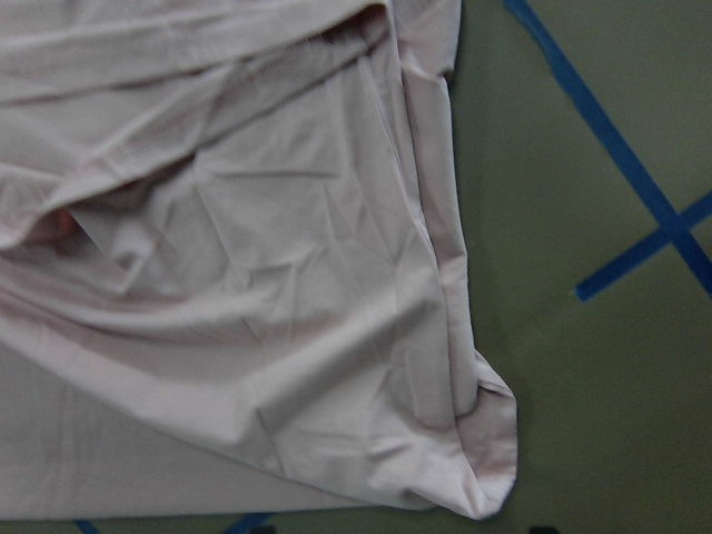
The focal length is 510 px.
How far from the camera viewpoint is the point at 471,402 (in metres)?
0.287

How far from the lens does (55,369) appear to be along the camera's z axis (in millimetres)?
319

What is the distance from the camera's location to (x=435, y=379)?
0.288 m

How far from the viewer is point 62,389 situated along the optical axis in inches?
12.59

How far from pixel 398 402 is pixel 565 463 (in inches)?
3.91

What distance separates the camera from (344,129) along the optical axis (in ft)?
0.913

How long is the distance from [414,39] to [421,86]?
0.023m

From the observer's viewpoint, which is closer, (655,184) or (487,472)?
(655,184)

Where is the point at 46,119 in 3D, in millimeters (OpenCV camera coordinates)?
(-180, -84, 296)

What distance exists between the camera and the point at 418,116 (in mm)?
272

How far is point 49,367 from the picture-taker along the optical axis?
319 millimetres

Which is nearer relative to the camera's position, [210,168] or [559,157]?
[559,157]

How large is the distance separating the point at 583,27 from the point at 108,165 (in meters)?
0.266

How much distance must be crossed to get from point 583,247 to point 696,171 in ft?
0.216

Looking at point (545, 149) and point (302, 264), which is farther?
point (302, 264)

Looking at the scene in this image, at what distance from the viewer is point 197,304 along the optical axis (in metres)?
0.302

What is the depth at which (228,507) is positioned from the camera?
315mm

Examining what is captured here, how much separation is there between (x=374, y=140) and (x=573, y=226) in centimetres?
11.5

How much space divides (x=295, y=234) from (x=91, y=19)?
0.164m

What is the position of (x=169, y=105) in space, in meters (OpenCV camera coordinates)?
(-0.105, -0.090, 0.287)

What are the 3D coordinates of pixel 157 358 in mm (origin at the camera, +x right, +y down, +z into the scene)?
(-120, 56, 309)
